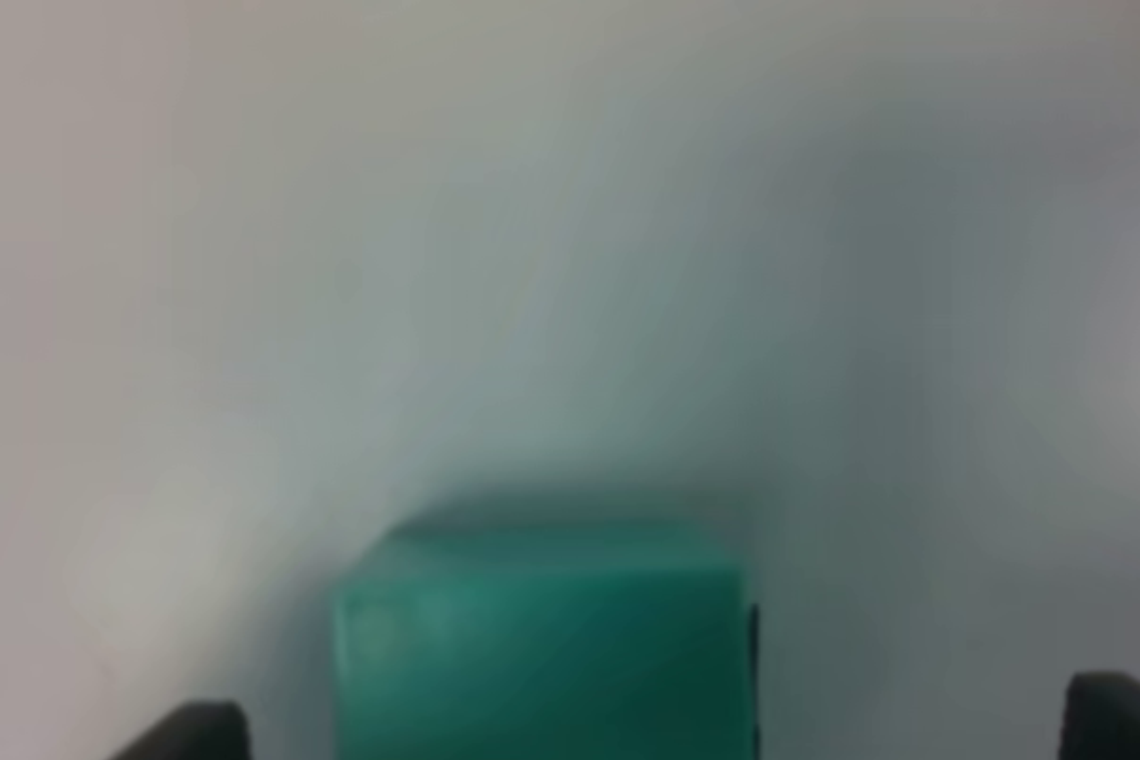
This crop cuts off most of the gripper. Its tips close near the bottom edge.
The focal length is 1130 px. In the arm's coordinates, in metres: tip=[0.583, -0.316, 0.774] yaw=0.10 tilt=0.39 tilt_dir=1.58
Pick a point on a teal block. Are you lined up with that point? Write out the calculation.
Teal block: at (546, 725)
Spot straight below the gripper: (644, 751)
Gap right in the image ≈ -0.011 m
Gap up in the image ≈ 0.005 m
Image right, in the arm's axes = (cos(yaw), sin(yaw)) = (cos(0.10), sin(0.10)) = (0.995, 0.100)
Image up, in the arm's axes = (-sin(yaw), cos(yaw)) = (-0.100, 0.995)
Move = gap right * image right + gap up * image up = -0.011 * (0.995, 0.100) + 0.005 * (-0.100, 0.995) = (-0.011, 0.004) m
Target = tip + move = (0.583, -0.316) + (-0.011, 0.004) = (0.572, -0.312) m
Distance to move = sqrt((-0.011)^2 + 0.004^2) = 0.012 m
Lined up (within 0.02 m)? 0.012 < 0.02, so yes
